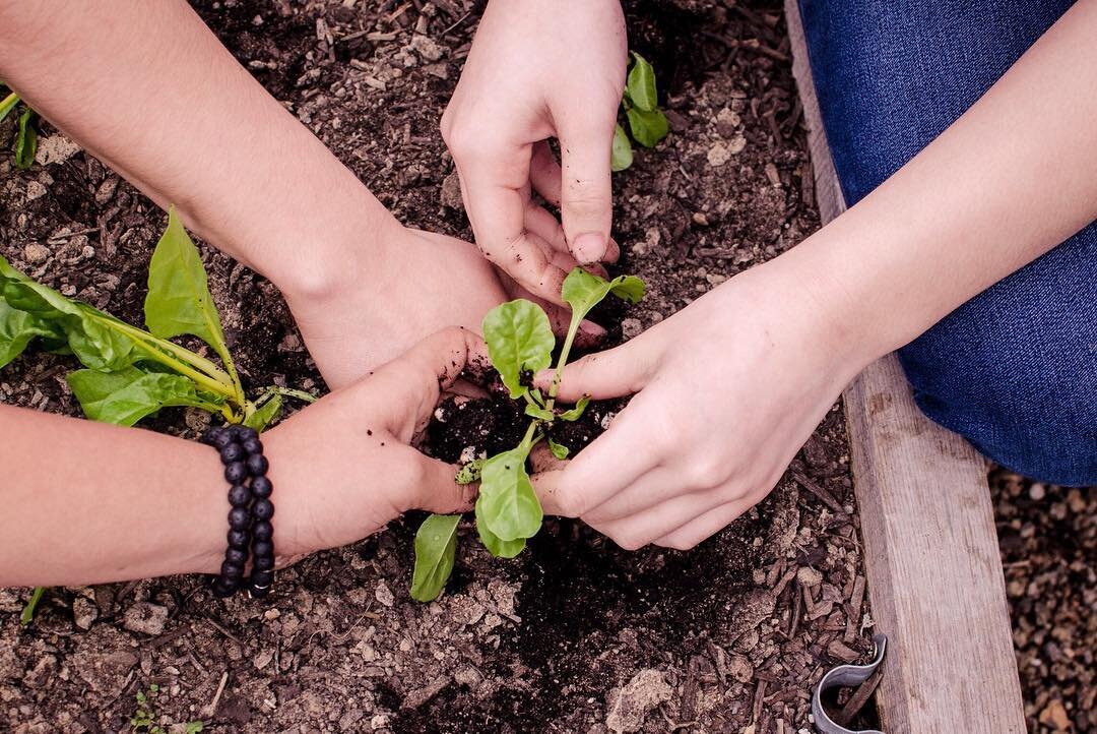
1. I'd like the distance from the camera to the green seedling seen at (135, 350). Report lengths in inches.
20.9 inches
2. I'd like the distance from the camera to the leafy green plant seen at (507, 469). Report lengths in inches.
18.6 inches
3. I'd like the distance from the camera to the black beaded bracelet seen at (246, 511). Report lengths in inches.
18.1 inches
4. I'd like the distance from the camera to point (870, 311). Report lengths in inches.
18.9 inches
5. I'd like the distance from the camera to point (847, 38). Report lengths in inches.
21.9 inches
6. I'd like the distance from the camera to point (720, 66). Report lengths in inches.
24.8 inches
